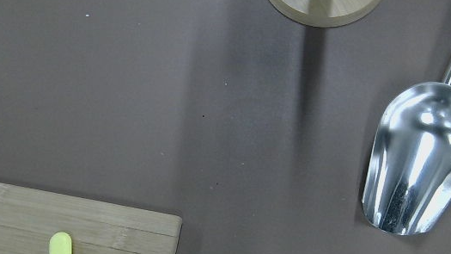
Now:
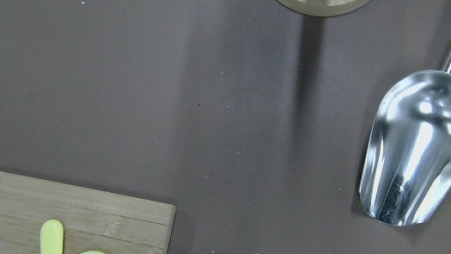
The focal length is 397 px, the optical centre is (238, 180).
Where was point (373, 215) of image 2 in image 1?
[376, 225]
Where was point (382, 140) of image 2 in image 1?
[385, 150]
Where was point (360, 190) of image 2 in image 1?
[363, 200]
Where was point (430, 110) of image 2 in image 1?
[432, 120]
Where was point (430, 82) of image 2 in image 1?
[432, 93]
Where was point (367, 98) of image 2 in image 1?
[369, 108]
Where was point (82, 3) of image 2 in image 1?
[87, 15]
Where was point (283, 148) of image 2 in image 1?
[286, 158]
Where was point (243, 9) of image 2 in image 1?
[246, 21]
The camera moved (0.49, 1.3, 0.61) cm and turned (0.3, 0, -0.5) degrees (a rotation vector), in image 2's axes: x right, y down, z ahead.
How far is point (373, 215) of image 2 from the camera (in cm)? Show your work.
In image 1: (376, 225)
Lens distortion: small
With the camera's turn undone = (376, 225) rotated by (-0.3, 0, 0.5) degrees = (376, 228)
Parallax in y = 228 − 215 = 13 px
Pixels from centre = 228 − 180 = 48 px
Depth = (focal length × move down − pixels from centre × move ahead) / parallax = (397 × 1.3 − 48 × 0.61) / 13 = (516.1 − 29.28) / 13 = 486.82 / 13 = 37.4 cm
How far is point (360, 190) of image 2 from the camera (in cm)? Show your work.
In image 1: (363, 200)
Lens distortion: small
With the camera's turn undone = (363, 200) rotated by (-0.3, 0, 0.5) degrees = (363, 203)
Parallax in y = 203 − 190 = 13 px
Pixels from centre = 203 − 180 = 23 px
Depth = (focal length × move down − pixels from centre × move ahead) / parallax = (397 × 1.3 − 23 × 0.61) / 13 = (516.1 − 14.03) / 13 = 502.07 / 13 = 38.6 cm
